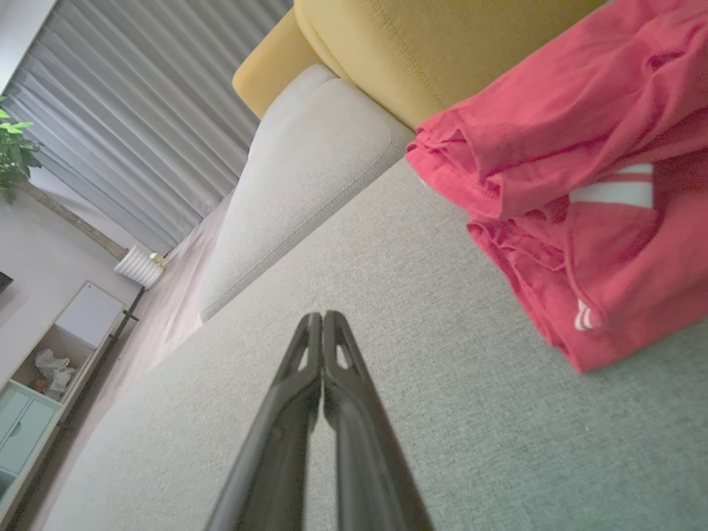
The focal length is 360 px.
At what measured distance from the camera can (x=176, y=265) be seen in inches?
128.44

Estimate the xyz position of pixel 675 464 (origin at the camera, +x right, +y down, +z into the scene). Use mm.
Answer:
(112, 69, 126)

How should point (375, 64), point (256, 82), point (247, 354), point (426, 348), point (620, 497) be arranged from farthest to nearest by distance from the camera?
point (256, 82), point (375, 64), point (247, 354), point (426, 348), point (620, 497)

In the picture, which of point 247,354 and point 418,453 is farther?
point 247,354

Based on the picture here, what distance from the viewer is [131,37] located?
122.23 inches

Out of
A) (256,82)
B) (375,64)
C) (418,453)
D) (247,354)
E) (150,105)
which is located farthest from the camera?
(150,105)

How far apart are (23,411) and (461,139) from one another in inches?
102.82

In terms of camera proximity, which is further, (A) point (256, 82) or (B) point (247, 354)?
(A) point (256, 82)

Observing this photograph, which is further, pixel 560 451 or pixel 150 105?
pixel 150 105

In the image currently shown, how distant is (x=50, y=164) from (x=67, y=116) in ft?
1.824

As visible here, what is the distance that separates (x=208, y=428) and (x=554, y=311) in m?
0.287

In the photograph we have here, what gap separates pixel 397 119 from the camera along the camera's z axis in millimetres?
736

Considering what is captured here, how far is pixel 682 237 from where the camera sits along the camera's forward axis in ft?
0.446

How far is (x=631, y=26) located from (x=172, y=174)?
4147mm

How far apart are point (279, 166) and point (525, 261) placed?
0.792m

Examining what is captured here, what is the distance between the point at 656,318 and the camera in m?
0.150

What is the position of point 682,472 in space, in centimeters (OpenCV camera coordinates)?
(11.3, 7.1, 12.4)

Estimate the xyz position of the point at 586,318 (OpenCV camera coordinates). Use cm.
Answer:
(9.1, 2.1, 14.8)

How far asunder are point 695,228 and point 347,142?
2.066 ft

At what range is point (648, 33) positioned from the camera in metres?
0.159

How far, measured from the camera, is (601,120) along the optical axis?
14.6 cm

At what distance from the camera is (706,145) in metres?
0.142

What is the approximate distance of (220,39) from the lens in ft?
10.613
